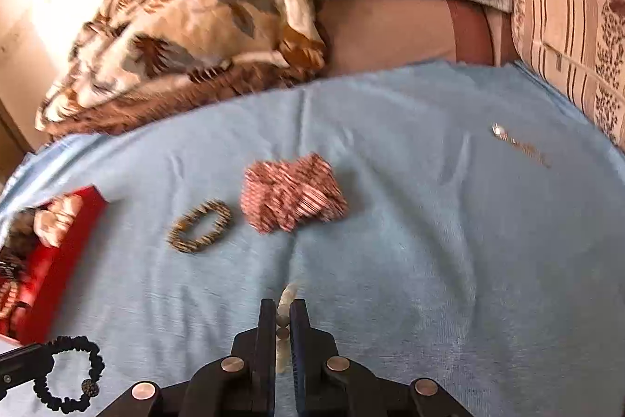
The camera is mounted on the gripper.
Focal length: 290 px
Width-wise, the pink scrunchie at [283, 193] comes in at 84 mm.
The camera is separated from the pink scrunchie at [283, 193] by 232 mm.
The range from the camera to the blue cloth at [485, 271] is 161 mm.
